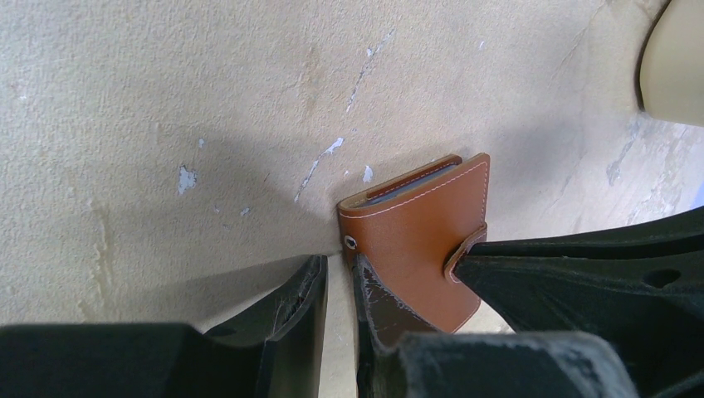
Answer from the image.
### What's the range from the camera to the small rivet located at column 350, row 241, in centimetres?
Approx. 15.0cm.

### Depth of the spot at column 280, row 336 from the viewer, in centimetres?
Approx. 6.6cm.

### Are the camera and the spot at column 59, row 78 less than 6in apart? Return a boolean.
True

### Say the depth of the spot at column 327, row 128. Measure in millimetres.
Approx. 133mm.

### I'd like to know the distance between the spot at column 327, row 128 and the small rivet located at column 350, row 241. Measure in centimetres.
Approx. 4.8cm.

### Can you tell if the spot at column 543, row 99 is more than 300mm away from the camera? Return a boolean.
False

